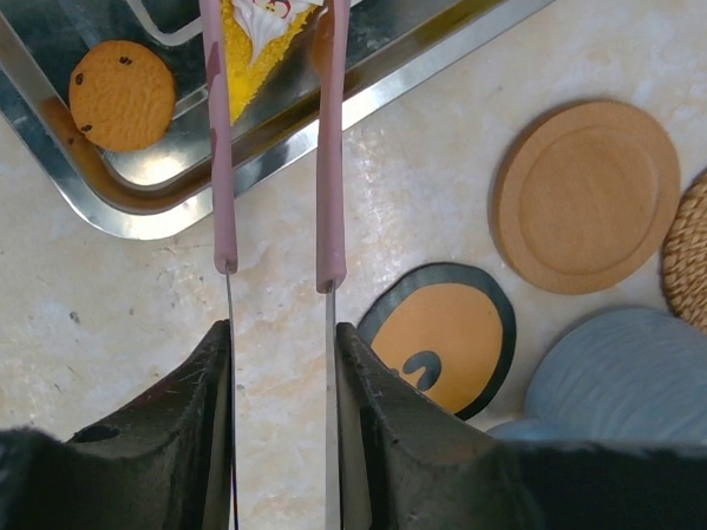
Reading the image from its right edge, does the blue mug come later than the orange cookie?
no
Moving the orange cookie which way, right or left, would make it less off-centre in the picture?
right
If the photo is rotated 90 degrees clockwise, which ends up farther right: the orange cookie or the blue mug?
the orange cookie
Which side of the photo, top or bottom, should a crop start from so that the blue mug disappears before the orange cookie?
bottom
